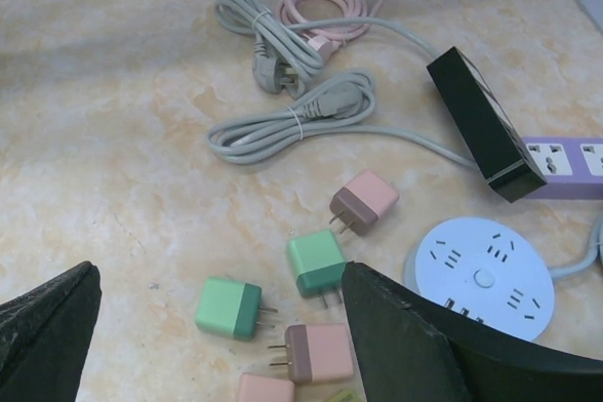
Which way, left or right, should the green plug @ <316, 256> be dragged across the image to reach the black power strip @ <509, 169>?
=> right
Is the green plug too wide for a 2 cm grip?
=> yep
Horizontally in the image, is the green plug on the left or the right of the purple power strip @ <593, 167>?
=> left
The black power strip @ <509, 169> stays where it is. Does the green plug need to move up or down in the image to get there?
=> up
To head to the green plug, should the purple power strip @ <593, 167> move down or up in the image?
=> down
